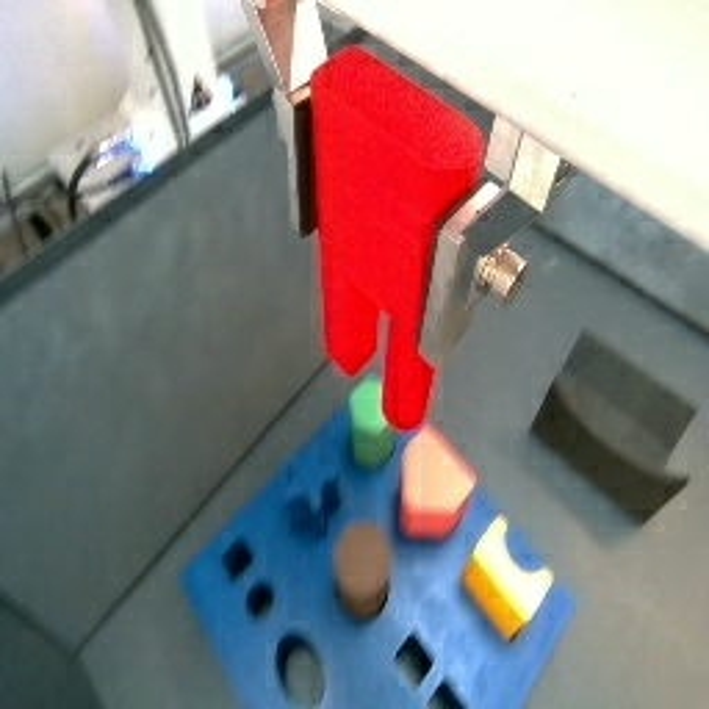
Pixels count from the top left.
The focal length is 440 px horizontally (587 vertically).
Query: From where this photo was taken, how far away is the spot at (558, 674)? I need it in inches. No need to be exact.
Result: 14 inches.
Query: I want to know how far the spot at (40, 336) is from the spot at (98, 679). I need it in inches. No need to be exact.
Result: 9 inches.
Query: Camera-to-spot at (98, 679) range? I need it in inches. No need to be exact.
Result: 14 inches.
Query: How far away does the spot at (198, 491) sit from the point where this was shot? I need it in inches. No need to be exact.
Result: 17 inches.
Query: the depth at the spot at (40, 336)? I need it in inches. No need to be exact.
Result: 14 inches.
